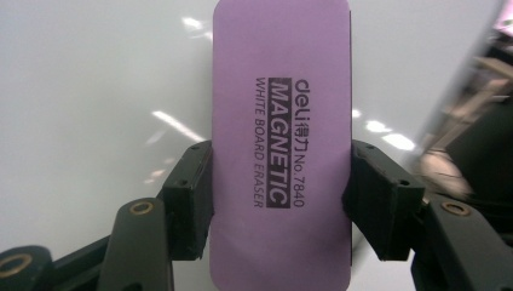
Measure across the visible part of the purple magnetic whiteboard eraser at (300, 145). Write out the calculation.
Actual size: about 4.9 cm
Endpoints: (213, 145), (350, 145)
Apparent size = 350 - 213 = 137 px
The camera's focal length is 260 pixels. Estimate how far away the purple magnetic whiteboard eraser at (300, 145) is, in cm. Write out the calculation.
Depth = focal length * actual size / apparent size = 260 * 4.9 / 137 = 9.3 cm
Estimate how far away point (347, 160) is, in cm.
9.4
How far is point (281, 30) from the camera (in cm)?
9.4
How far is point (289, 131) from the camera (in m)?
0.094
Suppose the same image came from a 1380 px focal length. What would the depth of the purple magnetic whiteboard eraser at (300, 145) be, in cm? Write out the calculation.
Depth = focal length * actual size / apparent size = 1380 * 4.9 / 137 = 49.4 cm
